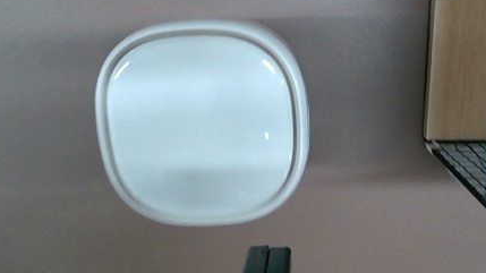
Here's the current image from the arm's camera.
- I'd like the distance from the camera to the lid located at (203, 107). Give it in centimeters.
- That's 26.8 centimeters.
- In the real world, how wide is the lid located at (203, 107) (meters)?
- That'd be about 0.130 meters.
